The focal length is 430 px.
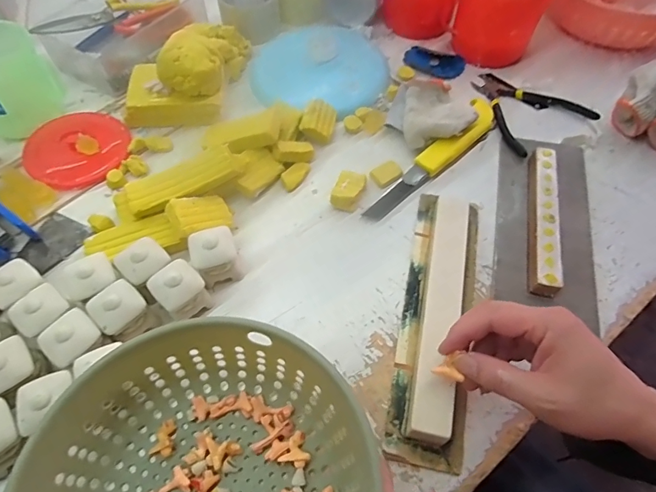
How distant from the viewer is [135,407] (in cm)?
35.0

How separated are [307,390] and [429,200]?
9.81 inches

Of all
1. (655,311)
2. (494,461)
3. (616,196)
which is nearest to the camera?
(494,461)

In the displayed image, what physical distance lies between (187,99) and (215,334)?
31.9 cm

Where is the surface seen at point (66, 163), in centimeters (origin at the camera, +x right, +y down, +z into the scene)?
(-30.4, -9.6, 50.4)

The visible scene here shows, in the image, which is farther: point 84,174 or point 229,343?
point 84,174

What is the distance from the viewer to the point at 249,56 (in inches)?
24.11

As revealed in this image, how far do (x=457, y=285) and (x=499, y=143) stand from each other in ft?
0.75

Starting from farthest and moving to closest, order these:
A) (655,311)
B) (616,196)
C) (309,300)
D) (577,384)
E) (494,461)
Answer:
1. (655,311)
2. (616,196)
3. (309,300)
4. (494,461)
5. (577,384)

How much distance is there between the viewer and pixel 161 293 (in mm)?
373

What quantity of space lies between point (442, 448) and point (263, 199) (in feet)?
1.00

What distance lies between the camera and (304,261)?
446 millimetres

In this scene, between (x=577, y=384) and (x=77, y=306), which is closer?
(x=577, y=384)

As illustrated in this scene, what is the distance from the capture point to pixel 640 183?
50.5 centimetres

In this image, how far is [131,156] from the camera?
50.3 cm

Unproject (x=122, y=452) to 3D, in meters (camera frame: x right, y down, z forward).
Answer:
(-0.162, 0.162, 0.342)

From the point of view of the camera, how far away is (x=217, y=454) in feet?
1.10

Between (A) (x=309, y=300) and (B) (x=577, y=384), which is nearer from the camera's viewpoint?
(B) (x=577, y=384)

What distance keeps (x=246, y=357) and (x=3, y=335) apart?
0.21 m

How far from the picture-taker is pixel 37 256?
0.44m

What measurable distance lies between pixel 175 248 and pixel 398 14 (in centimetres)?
47.1

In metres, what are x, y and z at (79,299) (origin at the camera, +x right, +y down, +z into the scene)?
(-0.213, 0.046, 0.374)

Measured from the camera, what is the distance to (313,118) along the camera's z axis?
513 mm
